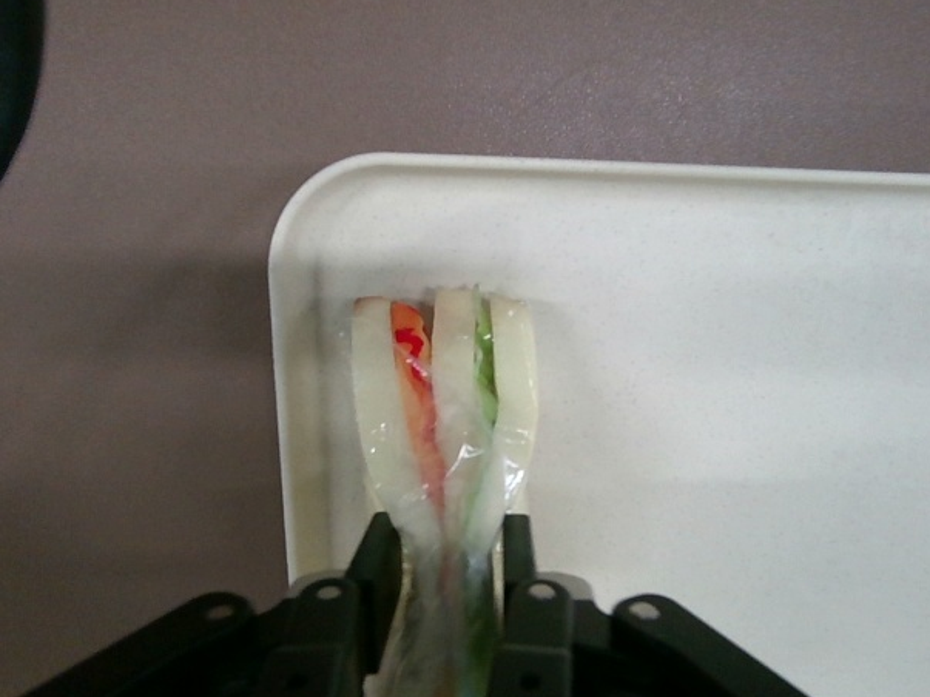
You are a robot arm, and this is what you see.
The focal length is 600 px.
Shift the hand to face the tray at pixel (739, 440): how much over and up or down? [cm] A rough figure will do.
9 cm right and 2 cm up, then it's aligned.
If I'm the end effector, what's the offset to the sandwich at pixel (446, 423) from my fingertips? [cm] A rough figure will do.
Approximately 0 cm left, 4 cm up and 1 cm back.
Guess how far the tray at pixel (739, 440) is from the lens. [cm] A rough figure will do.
Roughly 20 cm.
